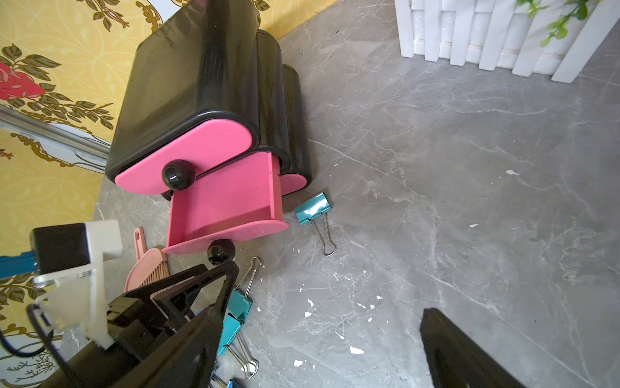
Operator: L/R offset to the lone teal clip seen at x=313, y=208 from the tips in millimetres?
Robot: 6 mm left
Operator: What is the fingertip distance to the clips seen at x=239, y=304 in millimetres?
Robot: about 274 mm
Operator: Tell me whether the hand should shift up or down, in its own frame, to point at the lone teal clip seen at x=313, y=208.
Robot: down
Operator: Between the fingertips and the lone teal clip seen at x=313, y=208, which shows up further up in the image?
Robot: the lone teal clip seen at x=313, y=208
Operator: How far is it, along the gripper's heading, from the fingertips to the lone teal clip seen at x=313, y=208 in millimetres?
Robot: about 208 mm
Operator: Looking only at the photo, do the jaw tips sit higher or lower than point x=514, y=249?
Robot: lower
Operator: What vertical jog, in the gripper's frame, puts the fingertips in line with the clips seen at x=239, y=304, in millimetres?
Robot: 192 mm down
